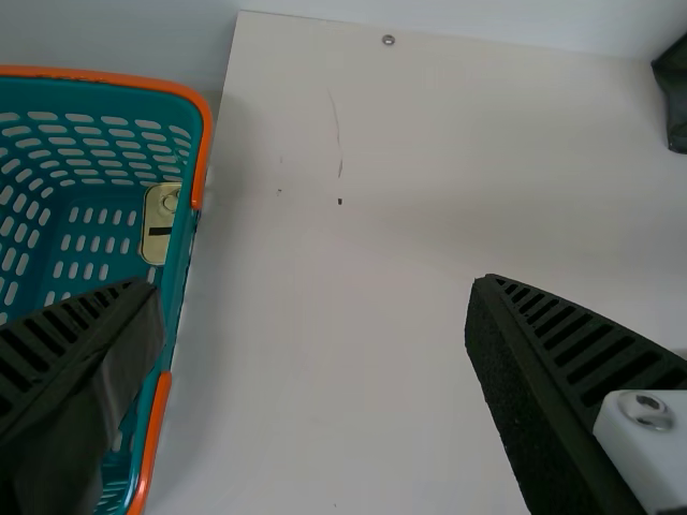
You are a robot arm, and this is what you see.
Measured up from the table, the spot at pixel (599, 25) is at 0.038 metres.
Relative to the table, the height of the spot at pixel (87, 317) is 0.268 metres.
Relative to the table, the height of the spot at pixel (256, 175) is 0.000 metres.
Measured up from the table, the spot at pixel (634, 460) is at 0.304 metres.
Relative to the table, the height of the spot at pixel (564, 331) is 0.280 metres.
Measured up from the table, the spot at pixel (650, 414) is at 0.303 metres.
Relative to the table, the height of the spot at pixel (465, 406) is 0.000 metres.
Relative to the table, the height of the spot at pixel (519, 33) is 0.016 metres.
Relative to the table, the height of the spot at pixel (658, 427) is 0.304 metres.
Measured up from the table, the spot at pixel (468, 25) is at 0.017 metres.
